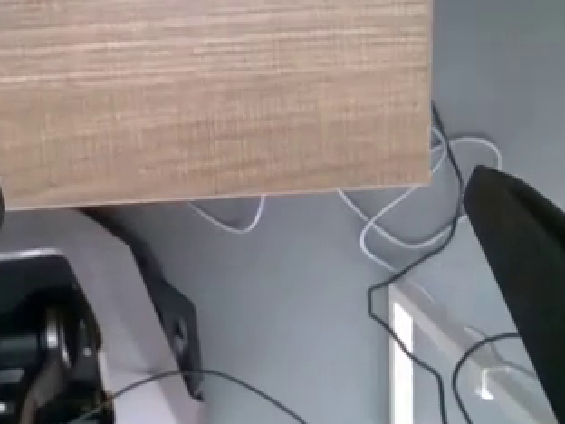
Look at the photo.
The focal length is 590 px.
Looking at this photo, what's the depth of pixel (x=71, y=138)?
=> I'd estimate 29 cm.
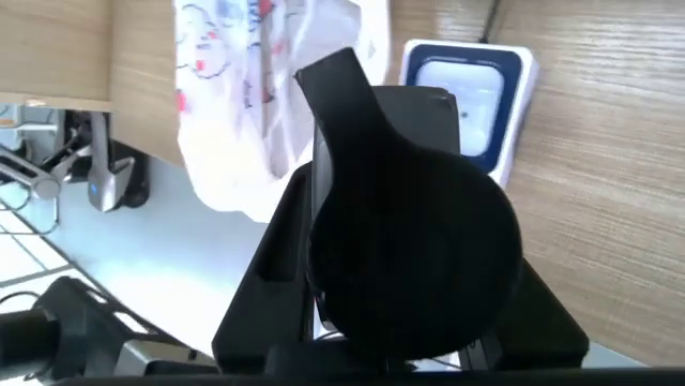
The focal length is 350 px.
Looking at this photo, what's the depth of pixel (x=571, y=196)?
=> I'd estimate 30 cm.
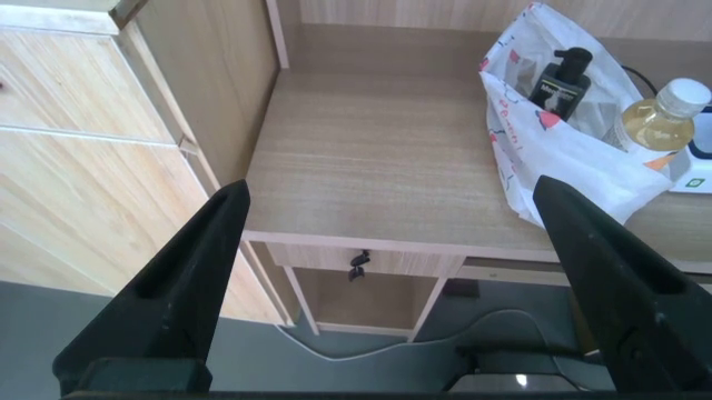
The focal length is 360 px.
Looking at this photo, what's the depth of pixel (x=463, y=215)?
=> I'd estimate 48 cm.
